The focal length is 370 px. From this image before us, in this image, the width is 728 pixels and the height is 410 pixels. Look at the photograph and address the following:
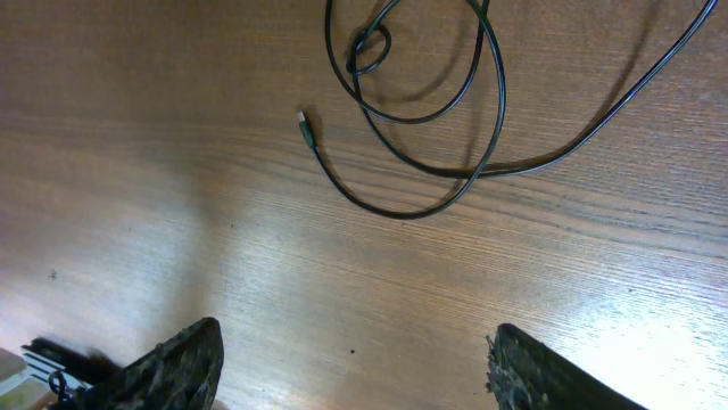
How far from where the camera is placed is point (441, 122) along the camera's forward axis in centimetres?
24.8

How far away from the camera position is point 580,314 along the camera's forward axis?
25.3 centimetres

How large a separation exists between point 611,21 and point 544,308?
184mm

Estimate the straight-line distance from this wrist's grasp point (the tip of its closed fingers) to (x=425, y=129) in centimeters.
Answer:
18.6

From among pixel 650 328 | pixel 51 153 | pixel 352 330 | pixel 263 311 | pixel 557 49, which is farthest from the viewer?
pixel 51 153

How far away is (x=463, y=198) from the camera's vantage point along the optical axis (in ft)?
0.848

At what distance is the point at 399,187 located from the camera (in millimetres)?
273

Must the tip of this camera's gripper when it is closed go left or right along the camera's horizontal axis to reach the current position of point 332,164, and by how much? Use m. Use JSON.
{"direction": "left", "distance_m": 0.022}

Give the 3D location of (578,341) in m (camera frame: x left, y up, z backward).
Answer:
(-0.154, -0.097, -0.259)

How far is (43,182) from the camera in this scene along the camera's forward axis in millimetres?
434

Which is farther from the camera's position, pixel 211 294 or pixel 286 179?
pixel 211 294

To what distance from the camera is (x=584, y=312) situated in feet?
0.824

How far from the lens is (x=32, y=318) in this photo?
54.6cm

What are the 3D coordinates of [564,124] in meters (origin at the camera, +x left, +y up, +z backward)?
(-0.124, 0.048, -0.222)

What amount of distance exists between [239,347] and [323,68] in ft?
0.989

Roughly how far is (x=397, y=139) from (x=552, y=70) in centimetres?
10.4

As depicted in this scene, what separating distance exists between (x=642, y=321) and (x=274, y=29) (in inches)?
12.77

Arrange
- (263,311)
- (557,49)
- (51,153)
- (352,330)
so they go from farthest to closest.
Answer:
(51,153) → (263,311) → (352,330) → (557,49)

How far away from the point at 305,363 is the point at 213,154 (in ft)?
0.722

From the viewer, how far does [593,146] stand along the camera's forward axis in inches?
8.67

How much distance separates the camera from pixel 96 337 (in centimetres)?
49.8

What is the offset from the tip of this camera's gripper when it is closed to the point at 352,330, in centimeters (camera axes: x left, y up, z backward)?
(0.8, -7.9, -23.6)

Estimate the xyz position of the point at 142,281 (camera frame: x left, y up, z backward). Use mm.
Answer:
(251, -90, -422)

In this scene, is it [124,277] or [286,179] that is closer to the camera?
[286,179]

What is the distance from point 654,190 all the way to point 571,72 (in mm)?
85

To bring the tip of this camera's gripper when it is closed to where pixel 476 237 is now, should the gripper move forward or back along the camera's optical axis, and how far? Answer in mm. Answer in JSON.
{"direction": "forward", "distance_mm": 168}

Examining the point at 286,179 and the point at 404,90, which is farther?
the point at 286,179
